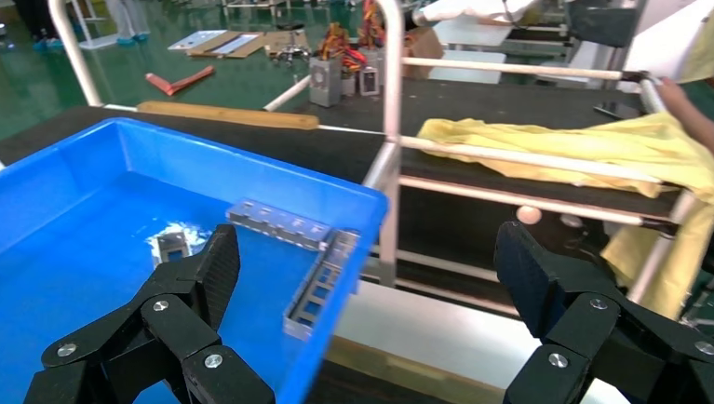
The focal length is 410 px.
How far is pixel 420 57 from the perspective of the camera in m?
1.59

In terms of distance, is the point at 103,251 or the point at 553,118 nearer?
the point at 103,251

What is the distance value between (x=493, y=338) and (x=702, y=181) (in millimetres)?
571

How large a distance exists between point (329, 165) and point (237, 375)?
1.783 ft

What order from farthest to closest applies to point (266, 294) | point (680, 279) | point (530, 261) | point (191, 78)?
point (191, 78)
point (680, 279)
point (266, 294)
point (530, 261)

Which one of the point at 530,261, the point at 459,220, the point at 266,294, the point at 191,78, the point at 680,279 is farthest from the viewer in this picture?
the point at 191,78

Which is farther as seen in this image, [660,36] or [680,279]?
[660,36]

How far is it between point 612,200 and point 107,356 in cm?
104.3

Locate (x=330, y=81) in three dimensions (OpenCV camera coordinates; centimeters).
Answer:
(-9.1, -40.0, 135.6)

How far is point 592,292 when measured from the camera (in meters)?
0.11

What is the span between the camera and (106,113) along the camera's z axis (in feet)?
2.61

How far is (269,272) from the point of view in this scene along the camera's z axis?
40.7 centimetres

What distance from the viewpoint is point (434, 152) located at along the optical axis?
42.02 inches

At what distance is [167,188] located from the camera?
491 millimetres

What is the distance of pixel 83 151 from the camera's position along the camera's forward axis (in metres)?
0.45

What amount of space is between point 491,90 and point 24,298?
4.663 feet

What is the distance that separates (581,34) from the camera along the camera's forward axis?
5.013ft

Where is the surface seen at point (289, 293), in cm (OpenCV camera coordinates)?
(-6.6, 8.9, 38.8)

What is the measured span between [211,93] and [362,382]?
3.76 metres

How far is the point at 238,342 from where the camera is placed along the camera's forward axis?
0.34 metres

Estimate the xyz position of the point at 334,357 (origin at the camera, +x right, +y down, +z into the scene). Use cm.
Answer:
(-3.1, 21.3, 54.5)

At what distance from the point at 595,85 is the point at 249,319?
1.49 metres

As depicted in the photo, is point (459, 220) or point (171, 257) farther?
point (459, 220)
